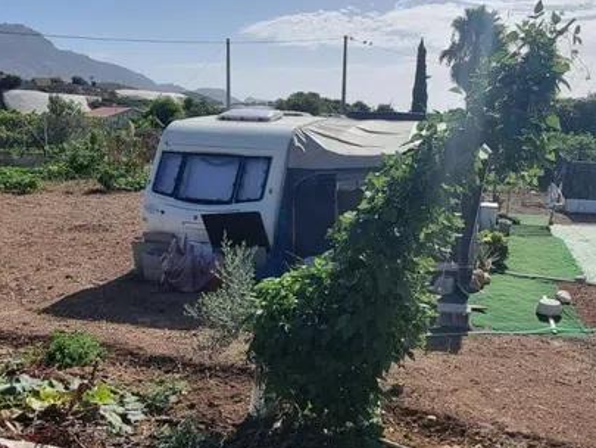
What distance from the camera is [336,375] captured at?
4.14 meters

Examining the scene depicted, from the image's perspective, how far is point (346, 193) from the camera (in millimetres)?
9409

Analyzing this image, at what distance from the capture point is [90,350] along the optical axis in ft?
20.1

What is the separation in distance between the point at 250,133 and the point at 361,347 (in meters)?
5.66

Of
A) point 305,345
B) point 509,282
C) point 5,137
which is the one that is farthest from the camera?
point 5,137

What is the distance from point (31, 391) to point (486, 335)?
520 centimetres

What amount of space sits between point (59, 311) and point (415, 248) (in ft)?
18.1

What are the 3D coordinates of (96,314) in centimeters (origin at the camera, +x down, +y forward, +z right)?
(113, 804, -251)

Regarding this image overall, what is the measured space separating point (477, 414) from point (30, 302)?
19.8 feet

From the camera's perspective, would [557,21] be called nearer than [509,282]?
Yes

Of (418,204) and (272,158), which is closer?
(418,204)

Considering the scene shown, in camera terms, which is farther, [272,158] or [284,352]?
[272,158]

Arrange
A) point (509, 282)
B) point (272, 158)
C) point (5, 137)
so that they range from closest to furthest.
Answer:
point (272, 158) < point (509, 282) < point (5, 137)

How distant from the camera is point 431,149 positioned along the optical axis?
13.7ft

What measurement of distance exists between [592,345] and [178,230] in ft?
18.8

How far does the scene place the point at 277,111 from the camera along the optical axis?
10.5 meters

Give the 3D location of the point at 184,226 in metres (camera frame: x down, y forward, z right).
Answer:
(0.03, 9.24, -1.63)

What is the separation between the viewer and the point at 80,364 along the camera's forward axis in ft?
19.4

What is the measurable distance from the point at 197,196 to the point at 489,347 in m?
4.56

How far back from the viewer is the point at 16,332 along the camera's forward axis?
273 inches

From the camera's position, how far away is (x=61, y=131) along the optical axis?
89.7ft

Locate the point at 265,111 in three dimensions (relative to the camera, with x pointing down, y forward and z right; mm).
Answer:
(-1795, 10177, -511)

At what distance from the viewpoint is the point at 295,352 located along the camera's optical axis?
4.17 metres
